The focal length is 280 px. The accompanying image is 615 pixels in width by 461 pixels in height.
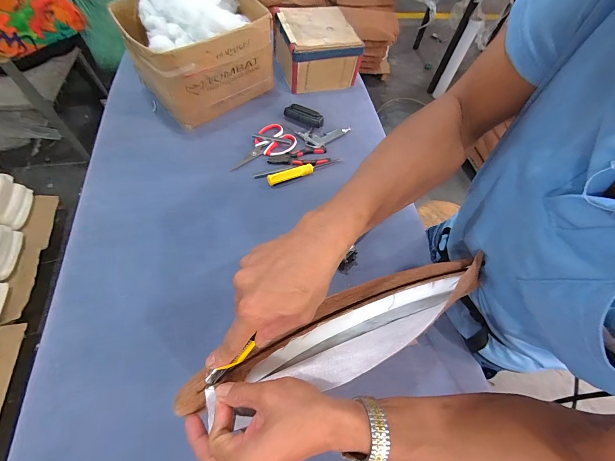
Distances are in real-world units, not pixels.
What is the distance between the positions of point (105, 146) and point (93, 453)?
25.83 inches

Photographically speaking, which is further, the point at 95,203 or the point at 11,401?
the point at 11,401

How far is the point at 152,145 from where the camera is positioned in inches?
28.25

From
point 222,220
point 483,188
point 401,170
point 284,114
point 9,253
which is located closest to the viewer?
point 401,170

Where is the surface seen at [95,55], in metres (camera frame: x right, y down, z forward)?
(-1.460, -1.212, 1.900)

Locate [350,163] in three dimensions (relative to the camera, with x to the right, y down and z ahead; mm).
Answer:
(112, -172, 712)

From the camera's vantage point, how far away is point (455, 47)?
1758mm

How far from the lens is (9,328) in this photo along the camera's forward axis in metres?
1.031

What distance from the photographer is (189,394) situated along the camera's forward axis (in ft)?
0.929

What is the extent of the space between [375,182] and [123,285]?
519mm

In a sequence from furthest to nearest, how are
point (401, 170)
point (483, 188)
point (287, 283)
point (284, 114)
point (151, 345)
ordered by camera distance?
1. point (284, 114)
2. point (151, 345)
3. point (483, 188)
4. point (401, 170)
5. point (287, 283)

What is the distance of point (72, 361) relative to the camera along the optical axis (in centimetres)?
46.3

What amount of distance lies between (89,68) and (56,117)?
0.432 meters

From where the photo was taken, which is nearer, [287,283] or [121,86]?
[287,283]

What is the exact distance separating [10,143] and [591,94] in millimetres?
2306

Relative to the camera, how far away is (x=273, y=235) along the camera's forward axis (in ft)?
1.952

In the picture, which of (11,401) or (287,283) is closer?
(287,283)

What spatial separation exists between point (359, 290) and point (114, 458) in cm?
44.0

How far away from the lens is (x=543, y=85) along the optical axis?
0.223 meters

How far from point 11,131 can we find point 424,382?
7.378ft

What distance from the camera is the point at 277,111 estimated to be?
0.790 m

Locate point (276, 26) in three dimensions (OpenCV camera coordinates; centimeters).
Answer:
(-9.2, -60.3, 81.2)

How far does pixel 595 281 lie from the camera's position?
0.603 feet
